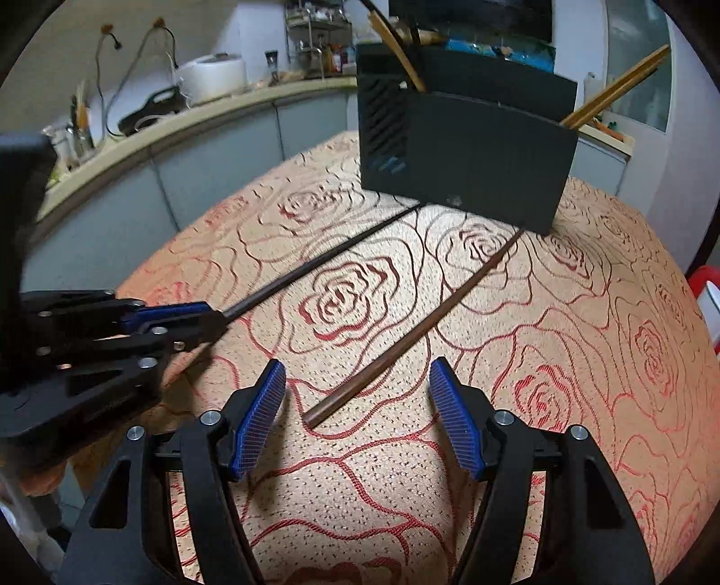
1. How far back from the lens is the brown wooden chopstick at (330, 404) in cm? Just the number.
12.4
